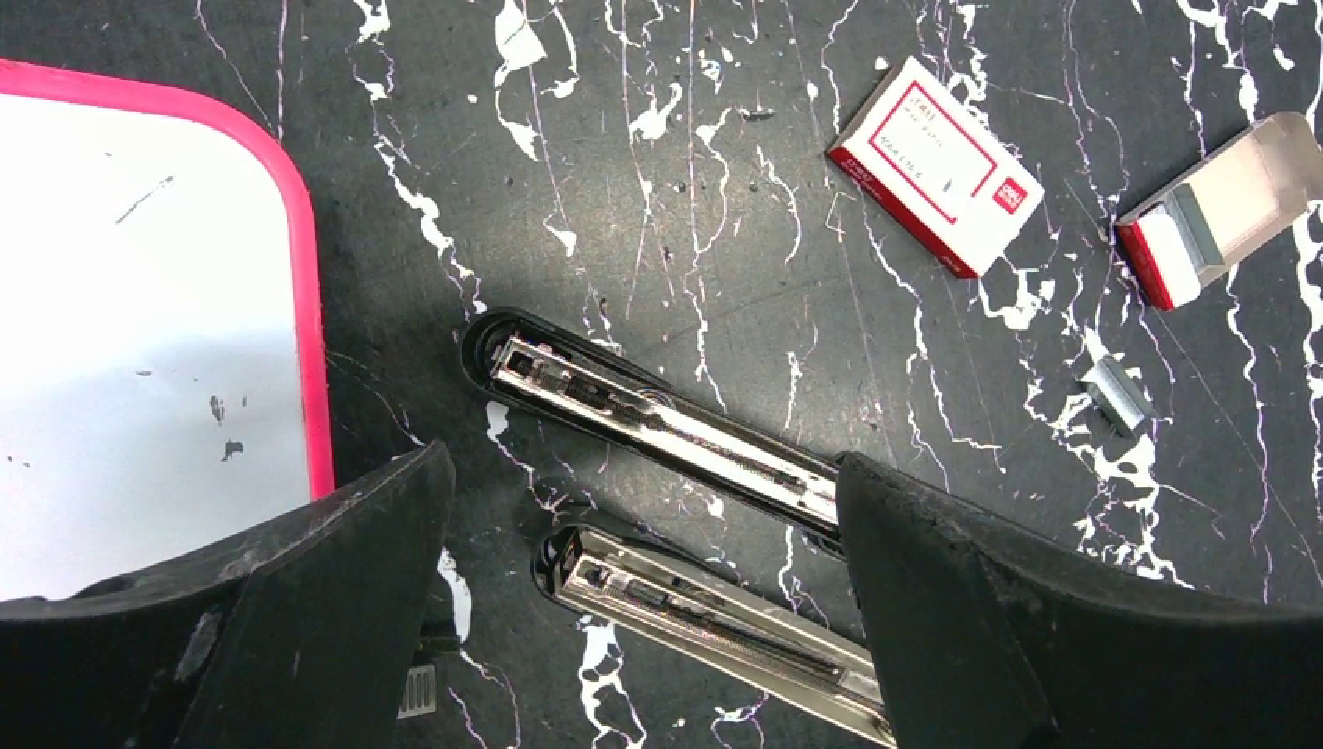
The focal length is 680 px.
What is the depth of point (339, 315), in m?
0.21
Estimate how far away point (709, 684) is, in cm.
24.6
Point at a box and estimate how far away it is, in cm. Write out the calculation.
Position in the image: (916, 149)
Opposite edges: (867, 103), (1012, 238)
Size in pixels = sqrt((1012 - 867)**2 + (238 - 103)**2) = 198 px
True size ~ 7.0 cm
Depth = focal length * true size / size in pixels = 680 * 7.0 / 198 = 24.0 cm
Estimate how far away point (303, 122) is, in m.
0.20
